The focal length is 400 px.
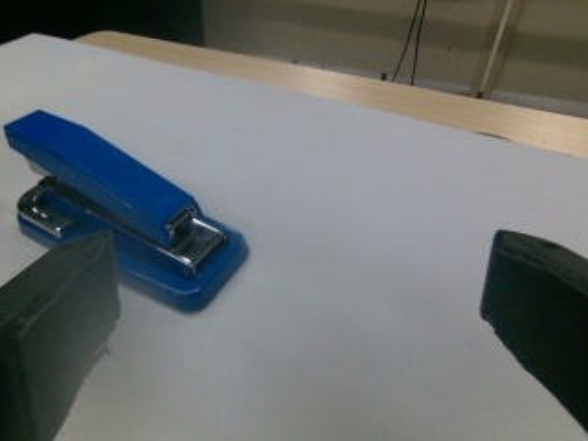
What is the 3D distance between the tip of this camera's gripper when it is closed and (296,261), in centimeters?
8.8

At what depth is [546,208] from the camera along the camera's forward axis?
0.227 metres

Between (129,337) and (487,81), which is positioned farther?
(487,81)

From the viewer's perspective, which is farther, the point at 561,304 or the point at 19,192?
the point at 19,192

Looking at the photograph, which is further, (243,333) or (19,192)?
(19,192)

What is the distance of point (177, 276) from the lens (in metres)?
0.177

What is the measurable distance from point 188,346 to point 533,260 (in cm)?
13.1

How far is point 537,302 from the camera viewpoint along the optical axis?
82mm

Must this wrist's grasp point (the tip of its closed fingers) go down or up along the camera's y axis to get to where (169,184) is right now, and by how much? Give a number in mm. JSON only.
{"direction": "up", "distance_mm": 23}

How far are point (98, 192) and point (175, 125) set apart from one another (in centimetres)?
13.9

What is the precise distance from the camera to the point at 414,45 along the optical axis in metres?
1.270

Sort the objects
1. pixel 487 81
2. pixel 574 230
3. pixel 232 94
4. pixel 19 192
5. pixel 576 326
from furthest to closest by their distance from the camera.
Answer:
pixel 487 81 → pixel 232 94 → pixel 19 192 → pixel 574 230 → pixel 576 326

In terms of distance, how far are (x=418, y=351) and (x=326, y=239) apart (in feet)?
0.235

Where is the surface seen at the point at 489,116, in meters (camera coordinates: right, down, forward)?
(0.165, -0.088, 0.350)

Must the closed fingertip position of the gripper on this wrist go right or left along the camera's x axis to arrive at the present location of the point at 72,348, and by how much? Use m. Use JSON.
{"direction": "left", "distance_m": 0.040}

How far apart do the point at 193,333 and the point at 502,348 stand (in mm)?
126

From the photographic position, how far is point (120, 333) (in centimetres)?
16.9

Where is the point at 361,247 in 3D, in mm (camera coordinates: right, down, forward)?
(34, 14, 207)

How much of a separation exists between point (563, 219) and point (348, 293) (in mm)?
126

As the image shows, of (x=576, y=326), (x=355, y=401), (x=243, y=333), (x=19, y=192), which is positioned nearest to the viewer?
(x=576, y=326)

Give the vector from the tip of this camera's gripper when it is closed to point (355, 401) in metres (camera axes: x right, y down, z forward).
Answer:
(0.022, 0.060, 0.036)

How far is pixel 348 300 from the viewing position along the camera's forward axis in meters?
0.182

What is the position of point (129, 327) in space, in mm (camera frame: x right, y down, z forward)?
(-73, 47, 171)

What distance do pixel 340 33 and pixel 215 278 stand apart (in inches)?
53.26

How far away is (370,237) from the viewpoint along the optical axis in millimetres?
211

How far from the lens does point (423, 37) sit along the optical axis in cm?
128.4

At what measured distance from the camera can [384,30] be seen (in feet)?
4.219
